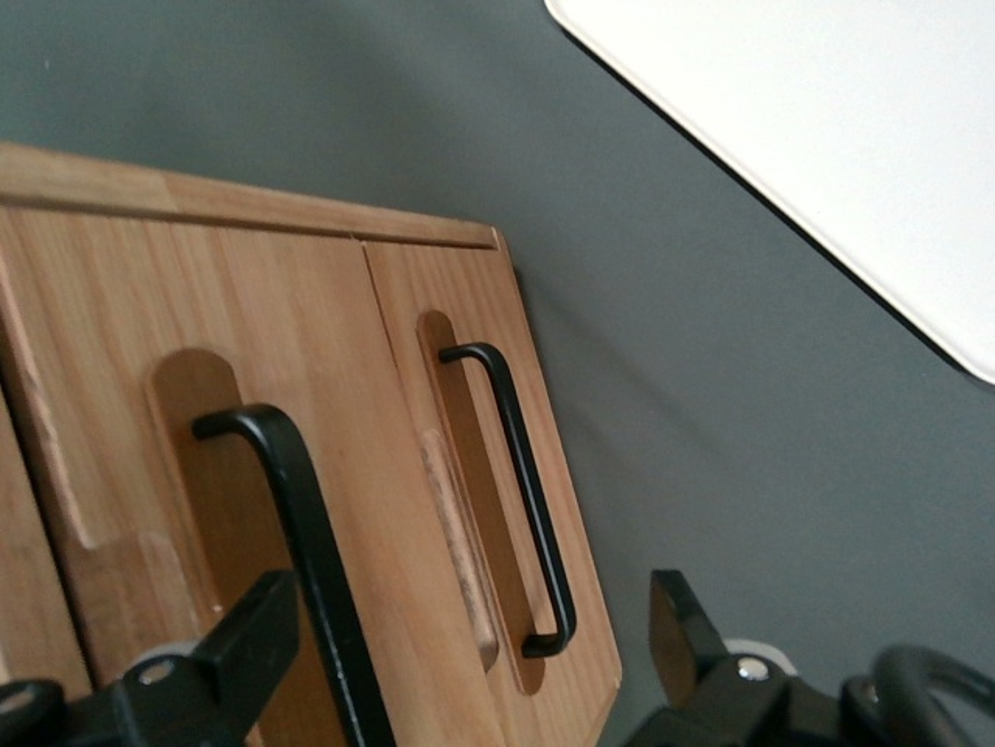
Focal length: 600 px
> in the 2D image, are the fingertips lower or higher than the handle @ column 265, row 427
Lower.
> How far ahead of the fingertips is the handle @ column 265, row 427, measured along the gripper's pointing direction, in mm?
19 millimetres.
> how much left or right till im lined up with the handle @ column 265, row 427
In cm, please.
Left 5.8 centimetres.
